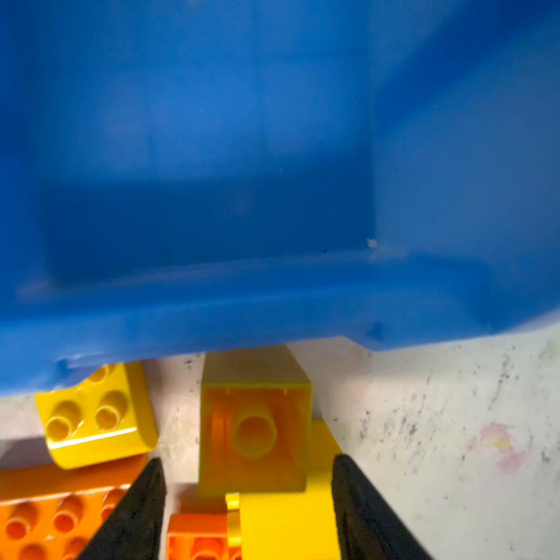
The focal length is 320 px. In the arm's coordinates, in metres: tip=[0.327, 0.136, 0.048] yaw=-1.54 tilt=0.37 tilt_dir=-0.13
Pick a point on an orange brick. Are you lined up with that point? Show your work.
Orange brick: at (42, 509)
Going straight down, the gripper lands at: (242, 468)
Gap right in the picture ≈ -0.073 m
Gap up in the picture ≈ -0.028 m
Picture right, in the arm's axes = (cos(yaw), sin(yaw)) = (cos(-1.54), sin(-1.54)) = (0.031, -1.000)
Picture up, in the arm's axes = (-sin(yaw), cos(yaw)) = (1.000, 0.031)
Move = gap right · picture right + gap up · picture up = -0.073 · (0.031, -1.000) + (-0.028) · (1.000, 0.031) = (-0.030, 0.072) m
New position = tip + move = (0.327, 0.136) + (-0.030, 0.072) = (0.297, 0.208) m
Distance to move = √((-0.030)² + 0.072²) = 0.078 m
Lined up (within 0.02 m)? 0.078 ≥ 0.02, so no
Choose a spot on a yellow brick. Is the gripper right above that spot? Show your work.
Yellow brick: at (96, 416)
Going straight down, the gripper lands at: (242, 468)
Gap right in the picture ≈ -0.050 m
Gap up in the picture ≈ 0.008 m
Picture right, in the arm's axes = (cos(yaw), sin(yaw)) = (cos(-1.54), sin(-1.54)) = (0.031, -1.000)
Picture up, in the arm's axes = (-sin(yaw), cos(yaw)) = (1.000, 0.031)
Move = gap right · picture right + gap up · picture up = -0.050 · (0.031, -1.000) + 0.008 · (1.000, 0.031) = (0.006, 0.050) m
New position = tip + move = (0.327, 0.136) + (0.006, 0.050) = (0.333, 0.186) m
Distance to move = √(0.006² + 0.050²) = 0.050 m
Lined up (within 0.02 m)? 0.050 ≥ 0.02, so no
